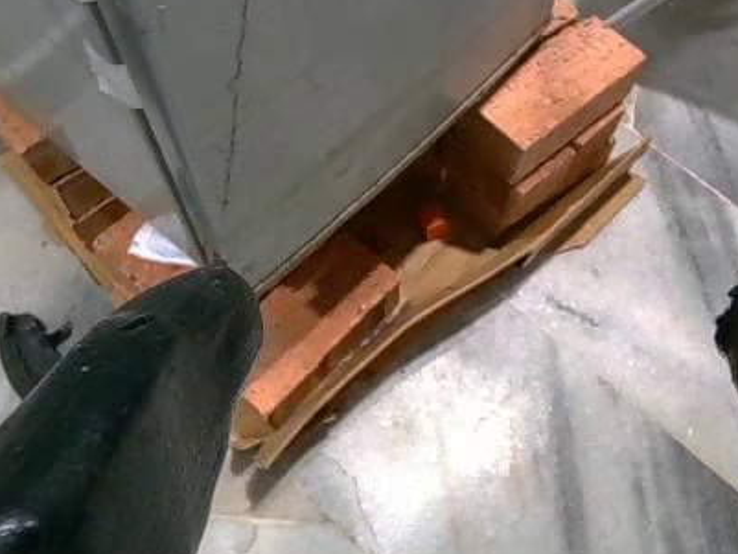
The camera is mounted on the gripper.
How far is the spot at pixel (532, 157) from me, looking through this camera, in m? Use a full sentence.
The z-distance from the camera to the spot at pixel (532, 157) is 0.758 m.

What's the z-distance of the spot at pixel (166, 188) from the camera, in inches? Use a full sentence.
In camera coordinates, the spot at pixel (166, 188) has a depth of 19.8 in.

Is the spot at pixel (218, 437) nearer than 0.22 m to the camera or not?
yes

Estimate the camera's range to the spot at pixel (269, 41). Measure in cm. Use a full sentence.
Relative to the camera, the spot at pixel (269, 41) sits at a depth of 43.9 cm.

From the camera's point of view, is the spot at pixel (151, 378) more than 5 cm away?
yes

